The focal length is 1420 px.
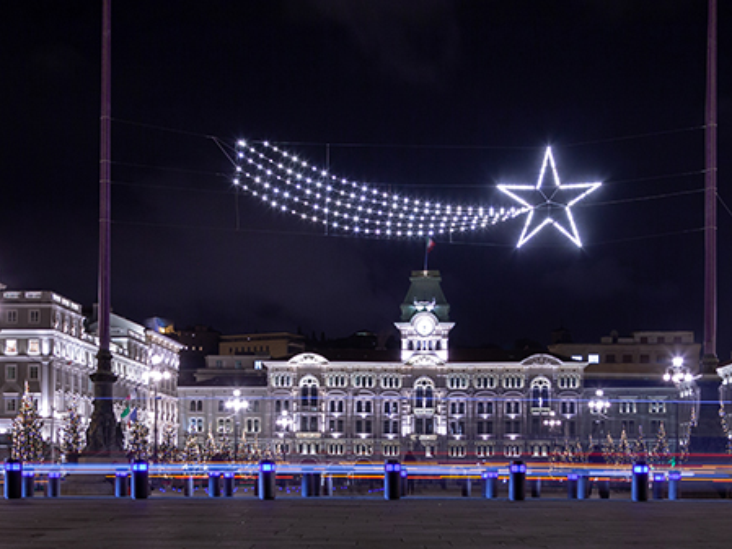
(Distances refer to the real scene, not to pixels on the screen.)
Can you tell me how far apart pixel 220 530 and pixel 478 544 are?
417cm

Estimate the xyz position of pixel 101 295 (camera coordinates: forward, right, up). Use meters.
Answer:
(35.68, -6.61, -0.53)

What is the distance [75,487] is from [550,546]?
21.5m

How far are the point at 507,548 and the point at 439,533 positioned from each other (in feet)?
8.70

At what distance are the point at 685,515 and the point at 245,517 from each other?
7.52 meters

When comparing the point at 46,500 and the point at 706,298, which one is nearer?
the point at 46,500

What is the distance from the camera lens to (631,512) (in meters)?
25.2

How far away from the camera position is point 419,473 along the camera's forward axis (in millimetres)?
38371

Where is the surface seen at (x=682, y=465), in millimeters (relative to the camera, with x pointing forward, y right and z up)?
(44441, 9879, -5958)

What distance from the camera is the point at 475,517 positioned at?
76.3 feet

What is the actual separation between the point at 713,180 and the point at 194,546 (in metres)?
22.3

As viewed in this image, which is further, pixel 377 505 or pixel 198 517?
pixel 377 505

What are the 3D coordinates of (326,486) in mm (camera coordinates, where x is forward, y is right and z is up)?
(50442, -1386, -7508)

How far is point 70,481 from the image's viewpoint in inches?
1414

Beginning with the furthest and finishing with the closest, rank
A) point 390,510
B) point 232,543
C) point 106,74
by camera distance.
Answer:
1. point 106,74
2. point 390,510
3. point 232,543

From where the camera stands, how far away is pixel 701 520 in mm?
22641

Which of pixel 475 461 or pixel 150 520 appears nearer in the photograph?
pixel 150 520

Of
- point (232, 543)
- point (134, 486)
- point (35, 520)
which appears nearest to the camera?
point (232, 543)

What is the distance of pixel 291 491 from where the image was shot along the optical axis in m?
59.4

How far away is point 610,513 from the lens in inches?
960

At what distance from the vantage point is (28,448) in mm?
77866

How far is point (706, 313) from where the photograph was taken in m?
35.4

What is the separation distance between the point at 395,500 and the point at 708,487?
13.2 meters
